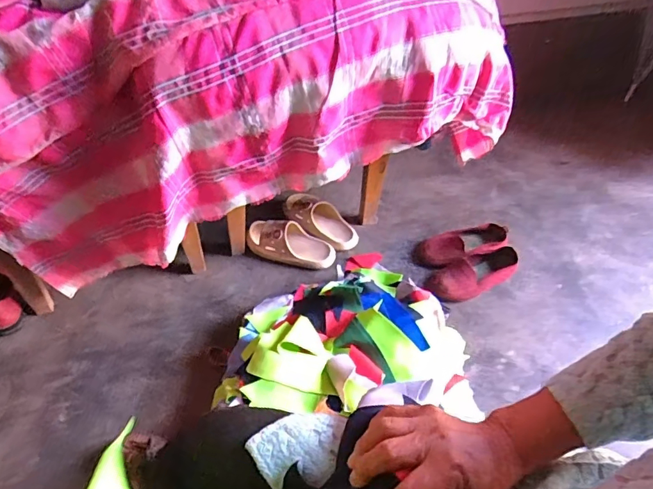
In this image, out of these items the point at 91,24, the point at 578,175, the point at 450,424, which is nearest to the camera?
the point at 450,424

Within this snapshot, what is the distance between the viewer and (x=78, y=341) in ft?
3.08

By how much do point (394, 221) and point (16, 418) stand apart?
0.94 metres

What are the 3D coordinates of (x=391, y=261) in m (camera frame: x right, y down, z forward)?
(0.156, 0.042, 1.148)

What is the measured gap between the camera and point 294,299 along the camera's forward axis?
963 millimetres

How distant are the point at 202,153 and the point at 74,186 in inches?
9.59

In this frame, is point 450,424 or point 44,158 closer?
point 450,424

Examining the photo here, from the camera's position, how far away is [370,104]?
771 mm

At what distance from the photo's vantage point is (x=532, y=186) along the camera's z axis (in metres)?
1.34

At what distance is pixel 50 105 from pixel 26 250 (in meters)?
0.32

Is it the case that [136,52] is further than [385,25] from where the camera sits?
No

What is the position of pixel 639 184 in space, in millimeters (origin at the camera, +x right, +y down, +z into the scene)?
(886, -170, 1387)

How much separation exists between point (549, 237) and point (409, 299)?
1.614 ft

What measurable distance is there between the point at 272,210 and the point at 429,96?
1.768 feet

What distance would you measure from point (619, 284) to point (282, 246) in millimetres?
793

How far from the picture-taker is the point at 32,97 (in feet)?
2.13

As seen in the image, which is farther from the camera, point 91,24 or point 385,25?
point 385,25

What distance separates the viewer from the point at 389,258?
115.2 cm

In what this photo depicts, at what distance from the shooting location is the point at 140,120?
70.9 centimetres

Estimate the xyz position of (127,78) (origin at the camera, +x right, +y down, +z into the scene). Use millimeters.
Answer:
(-292, -244, 656)

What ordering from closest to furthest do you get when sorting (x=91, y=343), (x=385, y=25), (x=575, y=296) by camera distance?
(x=385, y=25), (x=91, y=343), (x=575, y=296)

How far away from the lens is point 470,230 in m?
1.17

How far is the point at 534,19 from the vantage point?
152.1cm
